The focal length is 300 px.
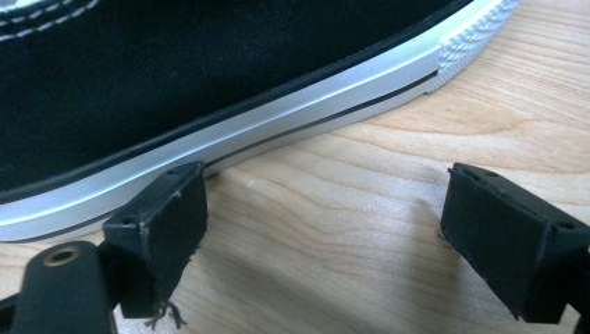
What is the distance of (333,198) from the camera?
10.5cm

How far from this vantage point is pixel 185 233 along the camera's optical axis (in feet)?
0.24

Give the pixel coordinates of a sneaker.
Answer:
(209, 89)

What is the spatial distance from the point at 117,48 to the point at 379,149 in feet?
0.29

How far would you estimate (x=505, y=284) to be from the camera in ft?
0.22

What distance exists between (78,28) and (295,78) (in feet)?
0.17

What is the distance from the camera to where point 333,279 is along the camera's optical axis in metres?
0.09

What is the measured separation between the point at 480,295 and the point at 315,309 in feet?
0.16

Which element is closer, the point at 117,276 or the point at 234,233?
the point at 117,276

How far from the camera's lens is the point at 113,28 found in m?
0.06

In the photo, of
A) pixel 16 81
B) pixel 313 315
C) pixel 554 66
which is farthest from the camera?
pixel 554 66

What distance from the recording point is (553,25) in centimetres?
14.6

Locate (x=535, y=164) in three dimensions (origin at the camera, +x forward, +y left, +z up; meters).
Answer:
(0.111, -0.089, 0.001)

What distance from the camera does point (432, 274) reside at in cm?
9.3

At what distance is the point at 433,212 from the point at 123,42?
0.334 ft

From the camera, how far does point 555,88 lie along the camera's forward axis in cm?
12.8

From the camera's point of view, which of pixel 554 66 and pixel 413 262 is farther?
pixel 554 66

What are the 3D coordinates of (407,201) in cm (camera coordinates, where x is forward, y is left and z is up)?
(10.5, -3.9, -1.2)
